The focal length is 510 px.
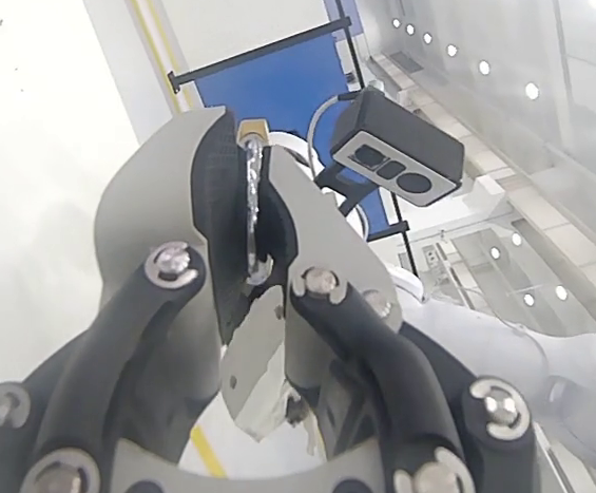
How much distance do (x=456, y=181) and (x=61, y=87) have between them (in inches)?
17.46

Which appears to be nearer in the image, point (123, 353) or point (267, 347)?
point (123, 353)

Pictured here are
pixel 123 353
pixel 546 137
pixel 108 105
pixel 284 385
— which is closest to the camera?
pixel 123 353

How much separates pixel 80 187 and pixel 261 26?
8.967 feet

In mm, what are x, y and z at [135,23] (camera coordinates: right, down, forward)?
(-1002, -1361, 2887)

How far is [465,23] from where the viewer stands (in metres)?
7.435

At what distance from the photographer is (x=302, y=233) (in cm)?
10.6

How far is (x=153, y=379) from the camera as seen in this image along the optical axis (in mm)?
85

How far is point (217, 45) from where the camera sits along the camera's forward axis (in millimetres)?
3001

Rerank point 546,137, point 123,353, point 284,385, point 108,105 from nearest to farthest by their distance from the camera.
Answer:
point 123,353
point 284,385
point 108,105
point 546,137

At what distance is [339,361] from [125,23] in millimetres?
3080

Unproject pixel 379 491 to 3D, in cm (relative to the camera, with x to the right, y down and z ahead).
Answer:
(1.0, 3.0, 6.9)

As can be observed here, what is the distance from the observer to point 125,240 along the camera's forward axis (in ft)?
0.326

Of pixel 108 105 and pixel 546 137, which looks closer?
pixel 108 105

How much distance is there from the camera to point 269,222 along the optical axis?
0.395ft

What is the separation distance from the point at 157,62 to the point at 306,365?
10.792ft

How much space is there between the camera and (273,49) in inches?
119.21

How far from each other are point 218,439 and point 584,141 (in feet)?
19.319

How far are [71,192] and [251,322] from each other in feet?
1.137

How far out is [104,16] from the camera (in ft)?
7.932

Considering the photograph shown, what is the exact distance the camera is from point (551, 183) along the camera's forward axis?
7.025 m

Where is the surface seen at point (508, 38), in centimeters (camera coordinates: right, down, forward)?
(294.8, -285.5, 677.3)
